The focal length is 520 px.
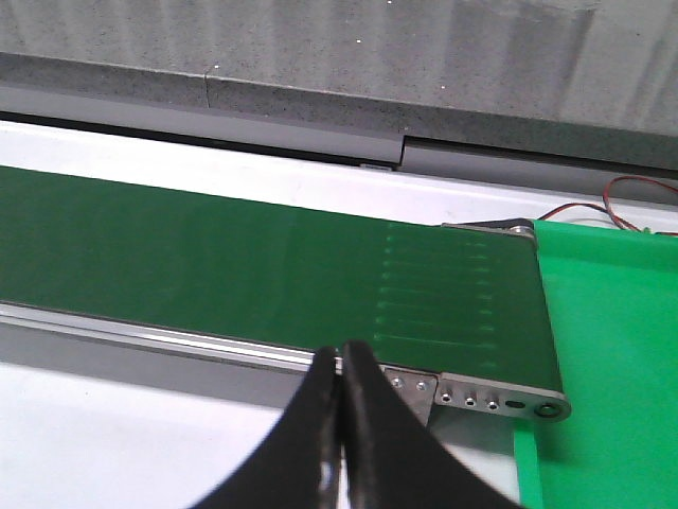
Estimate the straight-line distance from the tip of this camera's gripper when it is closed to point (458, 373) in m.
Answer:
0.24

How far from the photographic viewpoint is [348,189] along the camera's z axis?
23.72 inches

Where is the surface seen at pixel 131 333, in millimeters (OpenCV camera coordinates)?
(-137, 61, 352)

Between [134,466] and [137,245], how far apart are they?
0.16 m

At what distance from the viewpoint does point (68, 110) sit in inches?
25.13

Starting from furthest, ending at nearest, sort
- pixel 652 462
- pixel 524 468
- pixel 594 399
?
1. pixel 594 399
2. pixel 652 462
3. pixel 524 468

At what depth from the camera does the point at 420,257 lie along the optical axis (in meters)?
0.42

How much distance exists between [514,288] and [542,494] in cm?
13.9

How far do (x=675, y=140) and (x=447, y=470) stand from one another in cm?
60.2

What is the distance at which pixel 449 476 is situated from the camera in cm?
6.6

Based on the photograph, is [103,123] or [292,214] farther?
[103,123]

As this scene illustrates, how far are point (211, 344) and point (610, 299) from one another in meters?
0.37

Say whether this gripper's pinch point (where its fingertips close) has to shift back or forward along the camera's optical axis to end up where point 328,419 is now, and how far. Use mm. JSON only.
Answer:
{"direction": "back", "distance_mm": 34}

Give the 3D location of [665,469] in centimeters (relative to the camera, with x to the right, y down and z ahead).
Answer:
(22.9, 15.7, 36.3)

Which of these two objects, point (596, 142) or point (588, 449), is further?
point (596, 142)

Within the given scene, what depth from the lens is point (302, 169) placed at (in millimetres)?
630

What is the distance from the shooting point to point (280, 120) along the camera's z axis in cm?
62.6

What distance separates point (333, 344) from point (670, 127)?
0.45 m

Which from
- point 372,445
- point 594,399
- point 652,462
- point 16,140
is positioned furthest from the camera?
point 16,140

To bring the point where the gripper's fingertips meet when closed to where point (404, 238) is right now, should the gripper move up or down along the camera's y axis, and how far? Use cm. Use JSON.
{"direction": "up", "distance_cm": 3.5}

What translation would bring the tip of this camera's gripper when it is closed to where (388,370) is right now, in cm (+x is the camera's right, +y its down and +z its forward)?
(3.1, 5.1, 22.2)

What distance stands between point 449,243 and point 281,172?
26.2 centimetres

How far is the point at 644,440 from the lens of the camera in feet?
1.25

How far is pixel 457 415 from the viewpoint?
0.39 meters

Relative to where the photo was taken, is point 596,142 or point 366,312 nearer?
point 366,312

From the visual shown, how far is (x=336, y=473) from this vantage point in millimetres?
71

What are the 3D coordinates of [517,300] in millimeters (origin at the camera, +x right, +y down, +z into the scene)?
(134, 43, 385)
